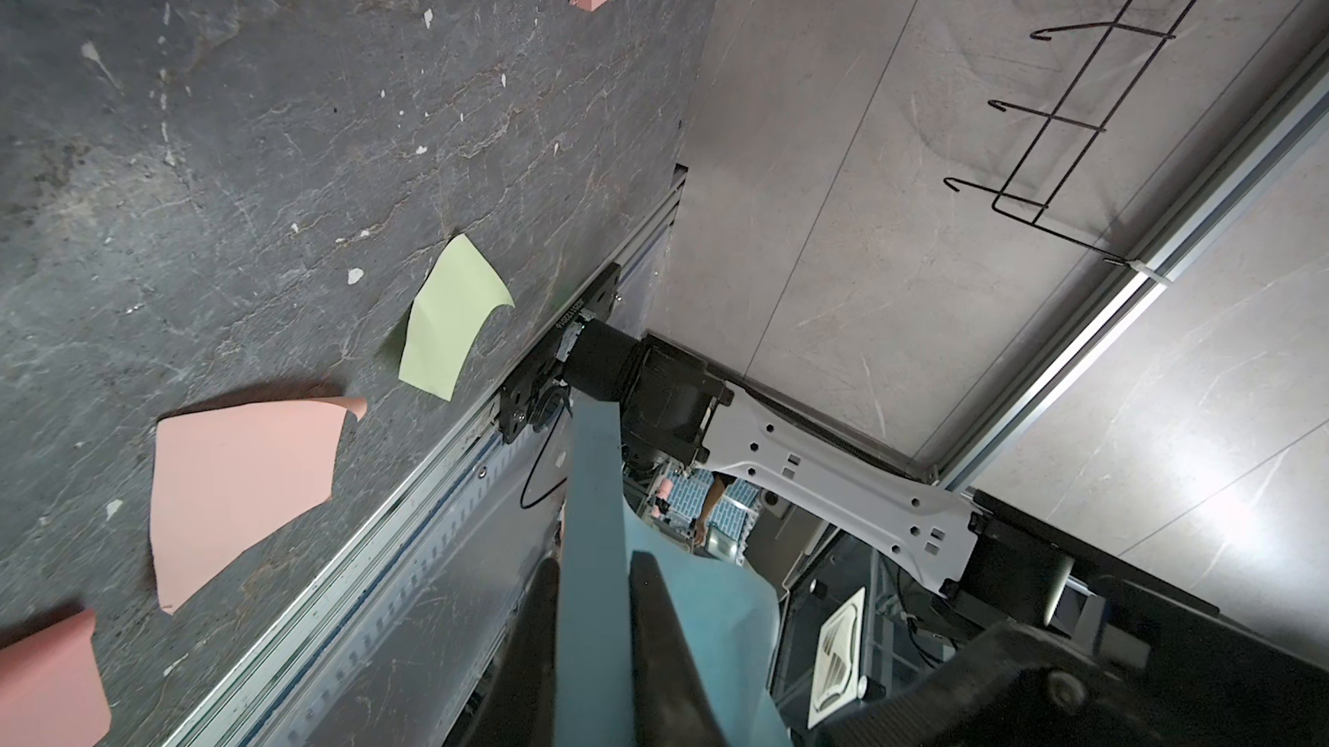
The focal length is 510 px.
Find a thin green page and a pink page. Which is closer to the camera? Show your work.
Thin green page: at (463, 292), depth ~ 28.4 cm
Pink page: at (10, 718), depth ~ 14.2 cm
Depths: 14.2 < 28.4
Answer: pink page
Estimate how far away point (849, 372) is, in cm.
72.1
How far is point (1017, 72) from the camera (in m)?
0.485
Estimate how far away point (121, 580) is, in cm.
16.4
